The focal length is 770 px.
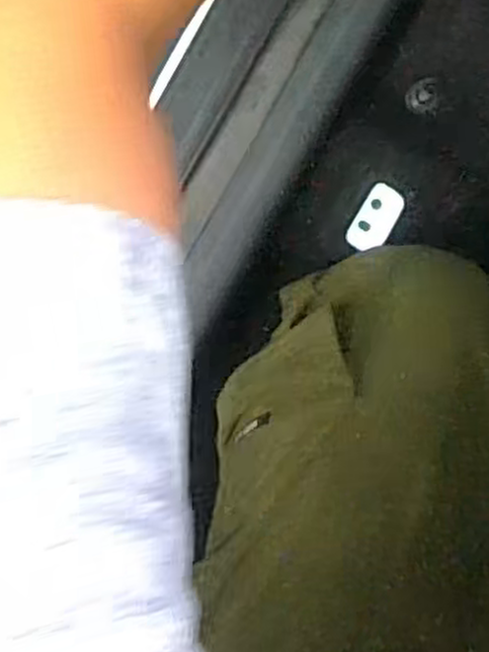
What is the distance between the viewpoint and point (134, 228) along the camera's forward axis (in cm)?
20.3

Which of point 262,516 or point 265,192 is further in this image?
point 265,192

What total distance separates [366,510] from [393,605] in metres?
0.051

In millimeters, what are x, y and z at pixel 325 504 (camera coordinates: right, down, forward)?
(51, 103, 488)

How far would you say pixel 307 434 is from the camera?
509 mm

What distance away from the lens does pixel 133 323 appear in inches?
7.70

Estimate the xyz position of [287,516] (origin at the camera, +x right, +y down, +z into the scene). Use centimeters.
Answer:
(2.8, 10.8, 48.9)

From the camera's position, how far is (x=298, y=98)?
564 mm

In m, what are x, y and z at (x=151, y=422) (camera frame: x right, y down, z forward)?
(-0.021, 0.021, 0.196)

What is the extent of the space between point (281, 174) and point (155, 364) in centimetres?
40.7

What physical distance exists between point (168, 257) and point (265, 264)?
1.289 ft

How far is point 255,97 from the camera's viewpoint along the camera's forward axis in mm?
570

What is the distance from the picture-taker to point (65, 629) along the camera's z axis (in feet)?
0.510

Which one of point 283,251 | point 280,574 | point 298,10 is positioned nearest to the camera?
point 280,574

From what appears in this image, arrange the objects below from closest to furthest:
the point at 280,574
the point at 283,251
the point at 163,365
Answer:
the point at 163,365 < the point at 280,574 < the point at 283,251

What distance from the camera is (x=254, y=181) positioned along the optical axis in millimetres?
580

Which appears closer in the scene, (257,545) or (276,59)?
(257,545)

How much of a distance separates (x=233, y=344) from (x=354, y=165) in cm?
17.1

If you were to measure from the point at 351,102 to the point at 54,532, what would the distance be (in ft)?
1.633

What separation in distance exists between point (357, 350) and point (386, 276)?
7.1 centimetres

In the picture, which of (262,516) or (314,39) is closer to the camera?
(262,516)

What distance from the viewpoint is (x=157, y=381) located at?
201mm

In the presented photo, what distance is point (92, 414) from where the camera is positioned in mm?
179
